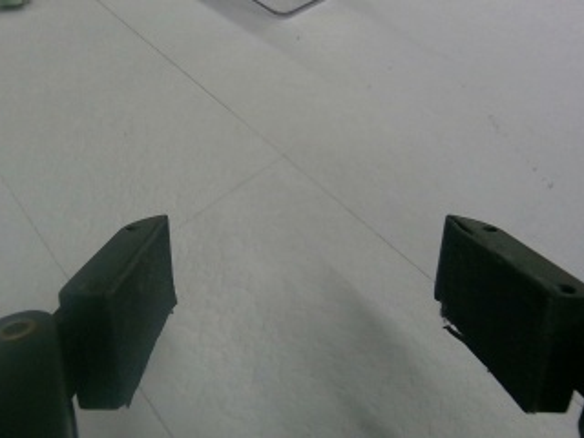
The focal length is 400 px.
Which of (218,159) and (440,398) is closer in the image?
(440,398)

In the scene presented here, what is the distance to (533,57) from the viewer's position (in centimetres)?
21.9

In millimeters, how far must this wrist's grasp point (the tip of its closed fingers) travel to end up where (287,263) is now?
32

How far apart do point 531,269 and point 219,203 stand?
0.354 ft

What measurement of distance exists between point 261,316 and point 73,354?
0.073m

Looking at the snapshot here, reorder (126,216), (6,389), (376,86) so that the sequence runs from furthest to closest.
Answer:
(376,86) → (126,216) → (6,389)

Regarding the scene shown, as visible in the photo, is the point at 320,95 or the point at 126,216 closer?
the point at 126,216

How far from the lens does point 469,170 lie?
0.172m

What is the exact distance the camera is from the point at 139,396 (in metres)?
0.115

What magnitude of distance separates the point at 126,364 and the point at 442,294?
73 mm

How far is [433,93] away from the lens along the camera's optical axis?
0.645 feet

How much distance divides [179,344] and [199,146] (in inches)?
3.26

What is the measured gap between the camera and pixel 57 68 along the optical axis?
187mm

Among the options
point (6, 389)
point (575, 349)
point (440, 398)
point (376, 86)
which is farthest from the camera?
point (376, 86)

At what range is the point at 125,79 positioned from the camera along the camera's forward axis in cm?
18.6

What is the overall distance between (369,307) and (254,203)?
0.057 m

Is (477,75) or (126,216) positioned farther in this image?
(477,75)

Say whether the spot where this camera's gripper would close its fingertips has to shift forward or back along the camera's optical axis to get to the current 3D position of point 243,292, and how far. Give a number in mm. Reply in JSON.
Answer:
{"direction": "forward", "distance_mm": 23}

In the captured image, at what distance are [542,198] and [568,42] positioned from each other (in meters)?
0.119

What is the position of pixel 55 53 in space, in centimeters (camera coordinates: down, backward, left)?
(-8.4, -19.3, 12.0)

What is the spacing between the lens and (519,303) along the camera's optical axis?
0.074 meters

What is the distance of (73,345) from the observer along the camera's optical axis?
6.4 cm

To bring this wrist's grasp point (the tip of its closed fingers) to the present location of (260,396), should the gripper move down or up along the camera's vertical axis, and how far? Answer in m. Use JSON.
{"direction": "down", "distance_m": 0.047}

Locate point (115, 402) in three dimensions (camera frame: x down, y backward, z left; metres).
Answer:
(0.032, -0.068, 0.031)

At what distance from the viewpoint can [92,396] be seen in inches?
2.63

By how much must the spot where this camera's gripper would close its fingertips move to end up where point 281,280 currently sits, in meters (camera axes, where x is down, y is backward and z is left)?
(0.015, -0.026, 0.006)

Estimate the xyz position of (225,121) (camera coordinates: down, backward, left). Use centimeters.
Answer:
(-4.4, -17.6, 3.0)
